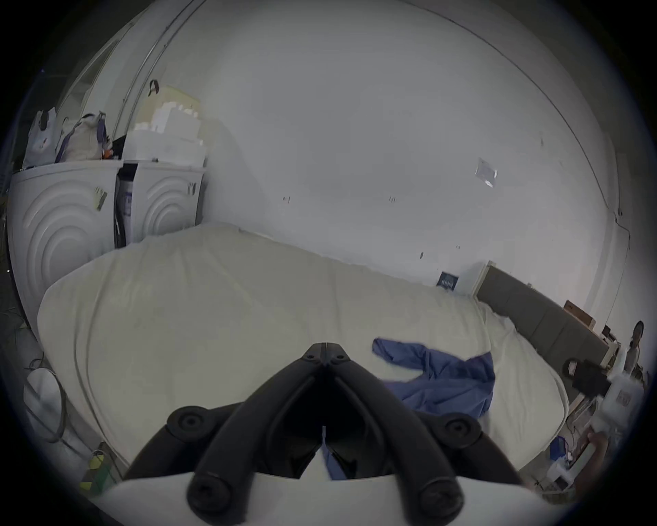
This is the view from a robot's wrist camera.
Where along the depth axis is the surface at [411, 226], counting from the camera? Use cm.
121

Measured from the camera, is the surface at [196, 352] farther than the surface at [205, 127]?
No.

Is it the surface at [451, 175] or the surface at [327, 326] that's closer to the camera?
surface at [327, 326]

Of the two, the surface at [178, 249] and the surface at [300, 154], which is closest to the camera?
surface at [178, 249]

